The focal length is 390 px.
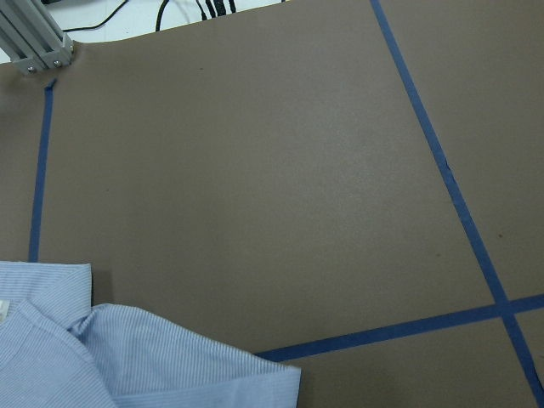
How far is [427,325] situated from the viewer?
1.000 ft

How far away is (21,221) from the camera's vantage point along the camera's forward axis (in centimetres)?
39.2

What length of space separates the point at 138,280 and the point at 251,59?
0.269 m

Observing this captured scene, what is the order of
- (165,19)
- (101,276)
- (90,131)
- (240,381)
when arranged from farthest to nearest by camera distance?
(165,19)
(90,131)
(101,276)
(240,381)

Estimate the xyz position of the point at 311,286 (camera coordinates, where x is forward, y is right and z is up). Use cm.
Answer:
(32.8, 3.2, -7.0)

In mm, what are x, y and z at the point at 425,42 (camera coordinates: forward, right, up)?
(428, 166, 175)

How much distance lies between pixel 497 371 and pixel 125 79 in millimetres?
463

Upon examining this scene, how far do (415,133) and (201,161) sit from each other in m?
0.212

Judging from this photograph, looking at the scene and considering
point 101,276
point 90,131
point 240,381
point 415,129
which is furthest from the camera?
point 90,131

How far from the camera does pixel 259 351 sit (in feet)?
1.020

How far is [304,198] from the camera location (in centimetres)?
36.5

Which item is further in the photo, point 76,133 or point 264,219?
point 76,133

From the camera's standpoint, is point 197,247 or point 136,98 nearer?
point 197,247

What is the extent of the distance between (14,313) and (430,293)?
0.358 m

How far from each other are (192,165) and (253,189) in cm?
7.0

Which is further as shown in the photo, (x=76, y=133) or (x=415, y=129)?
(x=76, y=133)

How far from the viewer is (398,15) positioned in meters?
0.450

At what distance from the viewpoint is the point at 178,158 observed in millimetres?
402

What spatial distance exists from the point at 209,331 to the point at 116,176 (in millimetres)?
188

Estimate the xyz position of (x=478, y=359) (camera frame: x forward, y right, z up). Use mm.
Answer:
(290, 153, -116)

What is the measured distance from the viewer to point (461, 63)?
0.410 meters

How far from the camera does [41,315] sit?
1.121 ft

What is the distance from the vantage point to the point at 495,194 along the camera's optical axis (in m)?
0.344
